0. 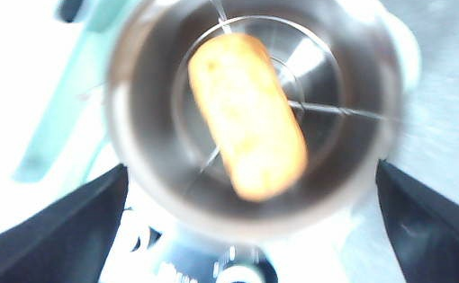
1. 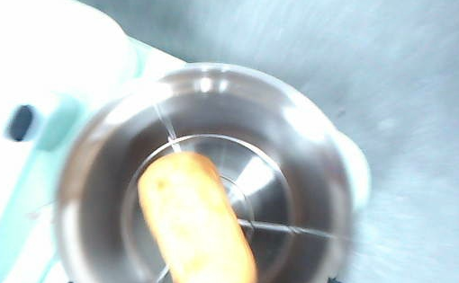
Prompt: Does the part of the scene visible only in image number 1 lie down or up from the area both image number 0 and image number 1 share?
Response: up

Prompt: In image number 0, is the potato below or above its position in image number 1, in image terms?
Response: above

